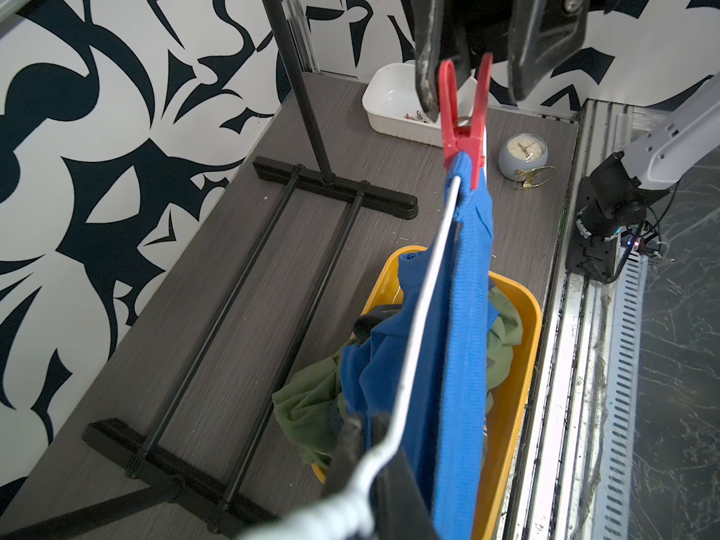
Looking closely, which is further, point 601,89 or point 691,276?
point 601,89

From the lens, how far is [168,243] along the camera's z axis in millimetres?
633

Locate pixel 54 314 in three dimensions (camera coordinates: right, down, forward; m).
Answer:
(-0.491, 0.066, 0.492)

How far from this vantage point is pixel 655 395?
44.0cm

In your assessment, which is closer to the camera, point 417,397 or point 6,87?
point 417,397

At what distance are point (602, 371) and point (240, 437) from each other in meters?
0.574

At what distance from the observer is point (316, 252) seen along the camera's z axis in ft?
1.994

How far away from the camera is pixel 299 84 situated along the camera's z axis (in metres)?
0.443

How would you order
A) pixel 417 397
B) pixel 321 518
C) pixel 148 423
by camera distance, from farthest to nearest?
1. pixel 148 423
2. pixel 417 397
3. pixel 321 518

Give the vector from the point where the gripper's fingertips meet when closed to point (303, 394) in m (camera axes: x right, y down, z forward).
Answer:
(-0.075, 0.105, 0.304)

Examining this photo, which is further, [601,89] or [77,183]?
[601,89]

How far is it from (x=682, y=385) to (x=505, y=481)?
0.312 m

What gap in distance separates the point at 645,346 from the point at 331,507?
0.604m

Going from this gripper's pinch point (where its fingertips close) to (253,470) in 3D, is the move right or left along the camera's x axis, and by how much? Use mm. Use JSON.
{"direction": "left", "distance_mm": 165}

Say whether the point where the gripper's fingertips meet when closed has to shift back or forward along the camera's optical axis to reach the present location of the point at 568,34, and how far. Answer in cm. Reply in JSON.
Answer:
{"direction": "forward", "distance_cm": 4.0}

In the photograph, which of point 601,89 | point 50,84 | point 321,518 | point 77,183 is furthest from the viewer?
point 601,89

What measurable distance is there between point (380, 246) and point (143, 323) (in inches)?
19.26

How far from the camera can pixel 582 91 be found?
0.663 meters

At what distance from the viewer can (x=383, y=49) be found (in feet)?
2.452

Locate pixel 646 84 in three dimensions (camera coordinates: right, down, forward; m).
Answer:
(0.595, -0.361, 0.609)

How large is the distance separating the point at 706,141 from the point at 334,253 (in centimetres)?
52.1

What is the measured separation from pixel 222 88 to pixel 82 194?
33.7cm

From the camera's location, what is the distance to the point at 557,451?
0.436 meters

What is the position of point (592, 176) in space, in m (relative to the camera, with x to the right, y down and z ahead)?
(0.371, -0.141, 0.473)

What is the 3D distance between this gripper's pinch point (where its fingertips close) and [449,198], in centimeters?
8.9

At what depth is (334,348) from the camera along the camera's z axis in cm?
53.1

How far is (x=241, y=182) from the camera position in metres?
0.709
